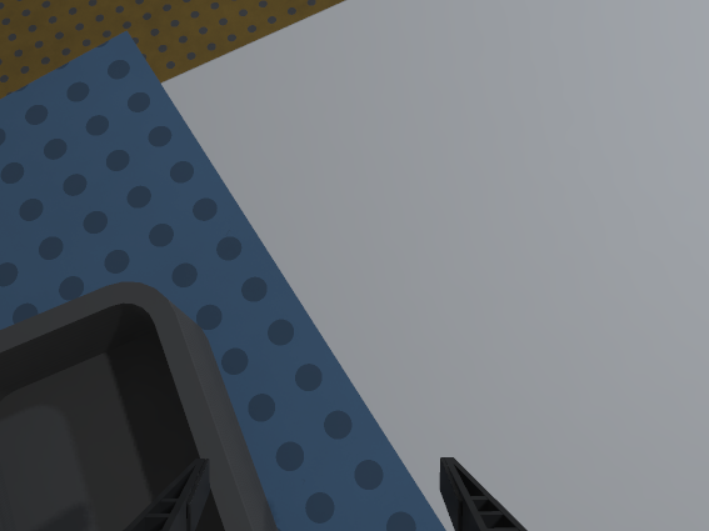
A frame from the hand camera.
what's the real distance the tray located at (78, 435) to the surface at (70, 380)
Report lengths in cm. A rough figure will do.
2
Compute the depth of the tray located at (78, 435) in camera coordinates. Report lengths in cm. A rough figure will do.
26
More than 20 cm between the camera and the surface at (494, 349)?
yes
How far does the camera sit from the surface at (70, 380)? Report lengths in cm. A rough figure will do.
27
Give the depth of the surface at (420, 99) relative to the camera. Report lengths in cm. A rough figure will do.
30
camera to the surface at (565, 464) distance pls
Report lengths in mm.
252
